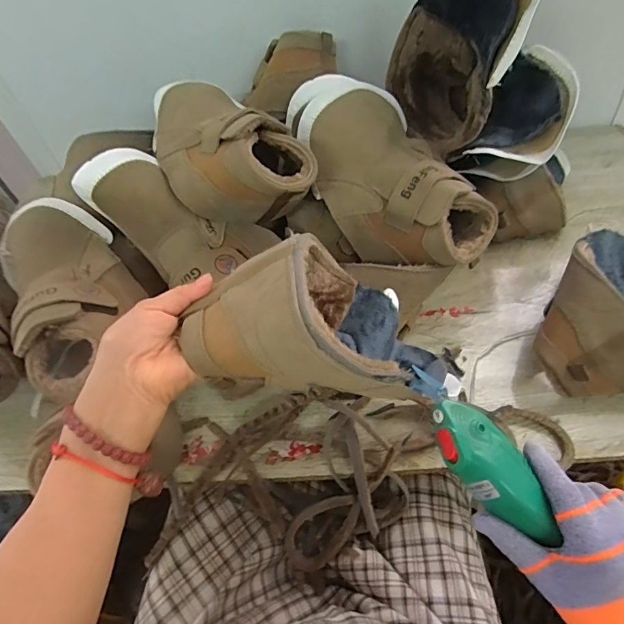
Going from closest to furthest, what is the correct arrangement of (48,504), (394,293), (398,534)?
(48,504) < (394,293) < (398,534)

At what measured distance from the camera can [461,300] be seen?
63.3 cm

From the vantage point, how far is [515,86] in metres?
0.59

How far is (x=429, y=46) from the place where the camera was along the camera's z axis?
2.008 ft

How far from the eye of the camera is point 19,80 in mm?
823

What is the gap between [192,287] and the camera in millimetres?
362

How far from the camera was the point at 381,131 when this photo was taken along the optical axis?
0.56 metres

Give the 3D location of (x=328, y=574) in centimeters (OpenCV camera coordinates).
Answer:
(2.0, 32.5, 53.4)

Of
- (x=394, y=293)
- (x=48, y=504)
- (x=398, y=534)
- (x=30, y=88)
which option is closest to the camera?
(x=48, y=504)

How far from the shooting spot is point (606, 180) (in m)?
0.75

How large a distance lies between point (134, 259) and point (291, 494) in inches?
14.22

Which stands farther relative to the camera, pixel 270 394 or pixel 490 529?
pixel 270 394

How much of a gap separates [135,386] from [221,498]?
26.2 cm

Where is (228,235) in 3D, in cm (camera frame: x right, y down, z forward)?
(-10.0, -9.2, 55.1)

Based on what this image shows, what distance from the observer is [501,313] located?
605 mm

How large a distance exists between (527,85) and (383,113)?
0.19 meters

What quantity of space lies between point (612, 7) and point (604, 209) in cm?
30.7

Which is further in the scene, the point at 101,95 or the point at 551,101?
the point at 101,95

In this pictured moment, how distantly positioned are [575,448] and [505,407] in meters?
0.09

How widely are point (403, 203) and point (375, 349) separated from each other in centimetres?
18.6

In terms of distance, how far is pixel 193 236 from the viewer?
541mm

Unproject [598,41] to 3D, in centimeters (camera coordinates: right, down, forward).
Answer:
(46.9, -44.1, 73.5)
